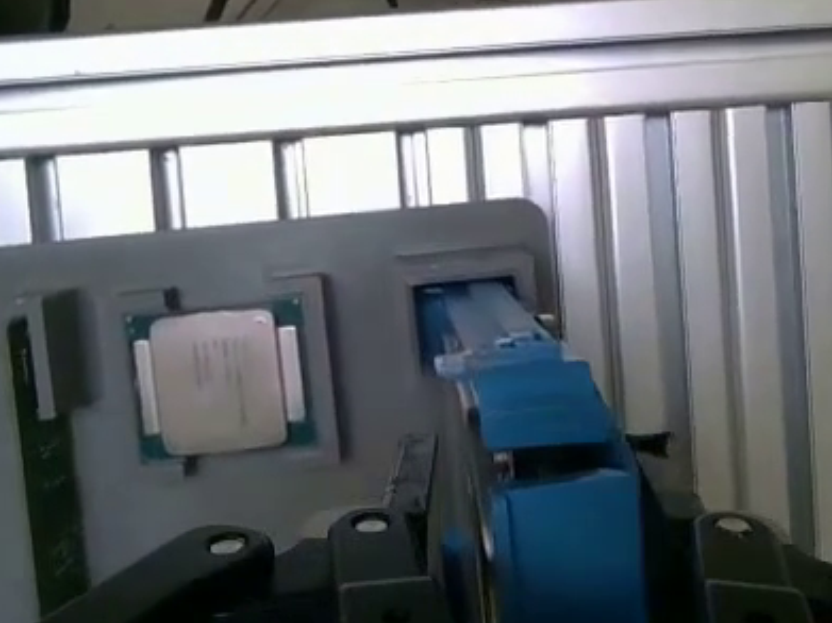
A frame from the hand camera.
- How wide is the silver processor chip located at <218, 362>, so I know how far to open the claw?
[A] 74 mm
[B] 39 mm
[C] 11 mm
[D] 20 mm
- [B] 39 mm
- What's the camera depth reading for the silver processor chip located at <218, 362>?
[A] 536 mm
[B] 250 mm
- [B] 250 mm
